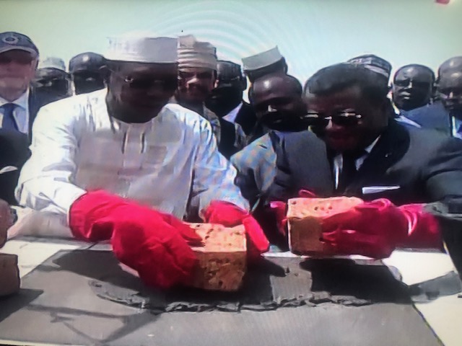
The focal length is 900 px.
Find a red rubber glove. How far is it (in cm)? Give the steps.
Location: (137, 237)
Edge pixels: (73, 202), (192, 267)
Size in the image = √((192 − 73)² + (267 − 202)²) = 136 px
True size ≈ 31.3 cm
Depth = focal length × true size / size in the image = 900 × 31.3 / 136 = 207.1 cm
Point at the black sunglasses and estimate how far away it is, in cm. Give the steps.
Location: (333, 118)
Edge pixels: (302, 117), (362, 118)
Size in the image = √((362 − 302)² + (118 − 117)²) = 60 px
True size ≈ 13.9 cm
Depth = focal length × true size / size in the image = 900 × 13.9 / 60 = 208.5 cm
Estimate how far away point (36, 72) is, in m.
2.23
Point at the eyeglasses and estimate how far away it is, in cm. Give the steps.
Location: (149, 82)
Edge pixels: (112, 71), (177, 85)
Size in the image = √((177 − 112)² + (85 − 71)²) = 66 px
True size ≈ 15.9 cm
Depth = focal length × true size / size in the image = 900 × 15.9 / 66 = 216.8 cm
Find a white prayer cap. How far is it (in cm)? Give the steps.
Location: (142, 48)
Edge pixels: (108, 47), (176, 50)
Size in the image = √((176 − 108)² + (50 − 47)²) = 68 px
True size ≈ 16.2 cm
Depth = focal length × true size / size in the image = 900 × 16.2 / 68 = 214.4 cm
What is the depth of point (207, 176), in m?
2.15
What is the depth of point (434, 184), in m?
2.08
